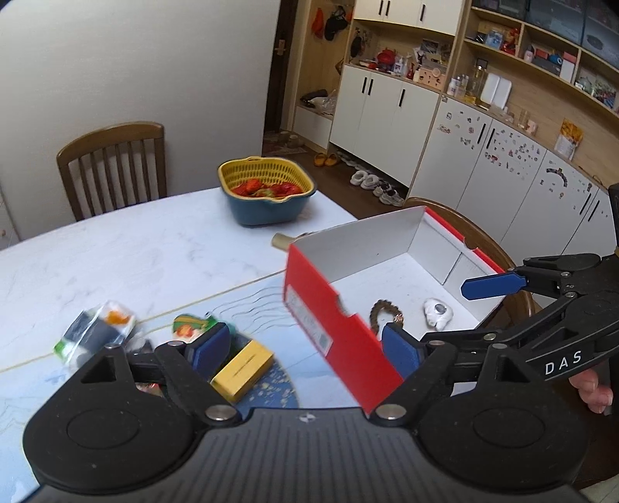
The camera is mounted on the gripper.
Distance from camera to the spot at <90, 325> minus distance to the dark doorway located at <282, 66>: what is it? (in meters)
-2.38 meters.

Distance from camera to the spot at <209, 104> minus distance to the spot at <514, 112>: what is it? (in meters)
-0.38 meters.

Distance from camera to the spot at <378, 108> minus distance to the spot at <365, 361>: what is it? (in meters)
1.82 meters.

